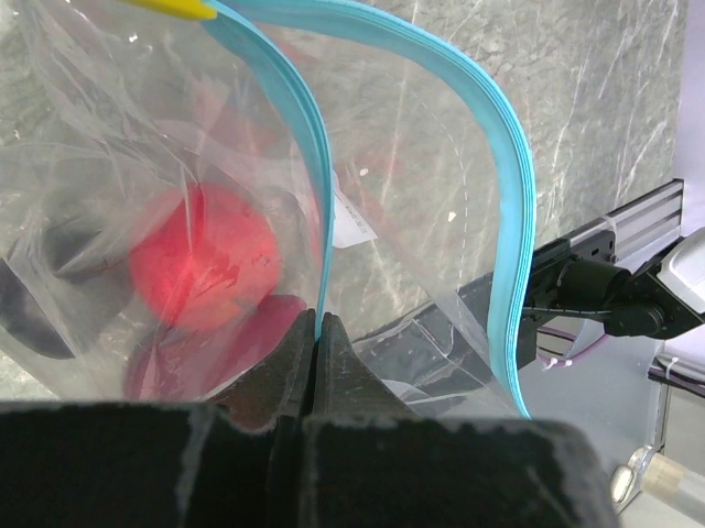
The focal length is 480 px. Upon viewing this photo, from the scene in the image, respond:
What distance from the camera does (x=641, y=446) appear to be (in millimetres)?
820

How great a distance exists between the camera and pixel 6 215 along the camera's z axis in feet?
0.788

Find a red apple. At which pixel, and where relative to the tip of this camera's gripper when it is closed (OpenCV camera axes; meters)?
(196, 264), offset (-0.081, -0.018, 0.124)

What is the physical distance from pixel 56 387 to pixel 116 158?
5.41 inches

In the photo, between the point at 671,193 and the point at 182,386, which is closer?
the point at 182,386

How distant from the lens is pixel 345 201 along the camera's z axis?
0.361 metres

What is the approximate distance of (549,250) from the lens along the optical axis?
0.526m

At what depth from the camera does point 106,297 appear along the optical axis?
271 millimetres

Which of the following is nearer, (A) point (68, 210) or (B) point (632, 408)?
(A) point (68, 210)

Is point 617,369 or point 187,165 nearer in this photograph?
point 187,165

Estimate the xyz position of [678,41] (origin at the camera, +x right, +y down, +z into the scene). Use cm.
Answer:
(40.3, -27.6, 59.3)

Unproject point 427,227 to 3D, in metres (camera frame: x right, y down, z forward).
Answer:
(0.065, -0.032, 0.416)

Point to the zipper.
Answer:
[325, 187]

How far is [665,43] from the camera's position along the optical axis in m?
0.575

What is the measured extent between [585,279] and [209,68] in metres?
0.423

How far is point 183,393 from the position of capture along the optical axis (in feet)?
0.910

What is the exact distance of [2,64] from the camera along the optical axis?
0.749 feet

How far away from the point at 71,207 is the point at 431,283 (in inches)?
11.46

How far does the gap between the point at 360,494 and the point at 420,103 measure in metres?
0.383
